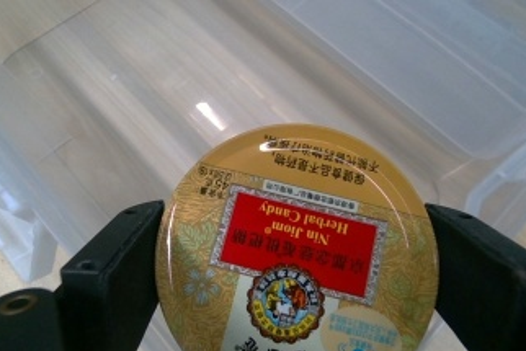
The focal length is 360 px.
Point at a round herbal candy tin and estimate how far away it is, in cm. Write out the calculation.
Location: (296, 270)
Opposite edges: (157, 257), (435, 257)
Size in the image = 435 - 157 = 278 px
True size ≈ 5.9 cm
Depth = focal length × true size / size in the image = 360 × 5.9 / 278 = 7.6 cm
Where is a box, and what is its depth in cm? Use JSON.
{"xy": [89, 106], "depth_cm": 25.7}
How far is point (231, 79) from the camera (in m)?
0.267
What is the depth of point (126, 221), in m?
0.081
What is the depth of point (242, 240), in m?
0.076
